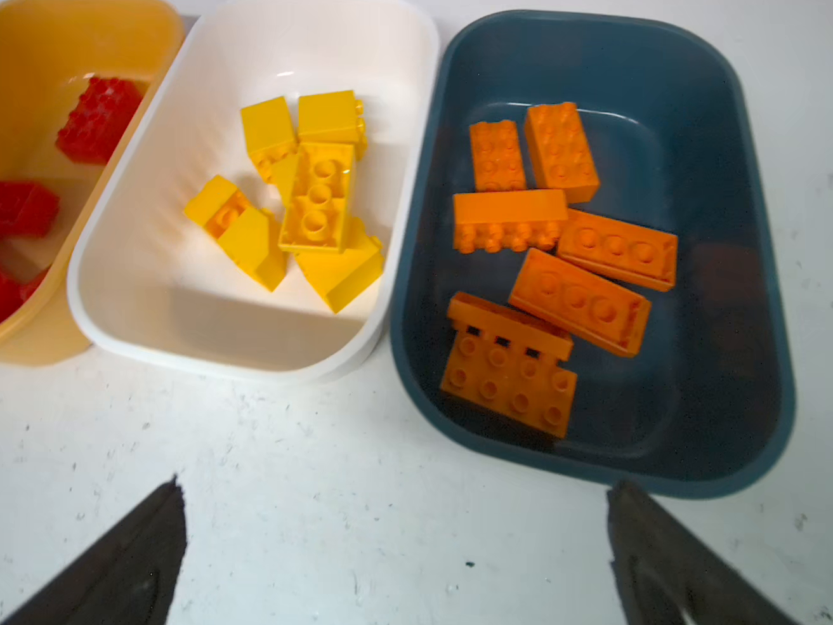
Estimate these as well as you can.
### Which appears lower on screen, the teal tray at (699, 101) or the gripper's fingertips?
In the picture, the gripper's fingertips appear lower than the teal tray at (699, 101).

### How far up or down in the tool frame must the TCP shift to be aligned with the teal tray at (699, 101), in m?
The up/down move of the end effector in its own frame that lines it up with the teal tray at (699, 101) is 0.054 m up.

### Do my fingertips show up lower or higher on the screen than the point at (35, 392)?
The fingertips are lower in the picture.

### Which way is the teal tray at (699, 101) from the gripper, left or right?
Measured against the claw, the teal tray at (699, 101) lies right.

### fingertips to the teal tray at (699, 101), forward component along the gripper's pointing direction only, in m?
The axial distance from the jaws to the teal tray at (699, 101) is 0.203 m.

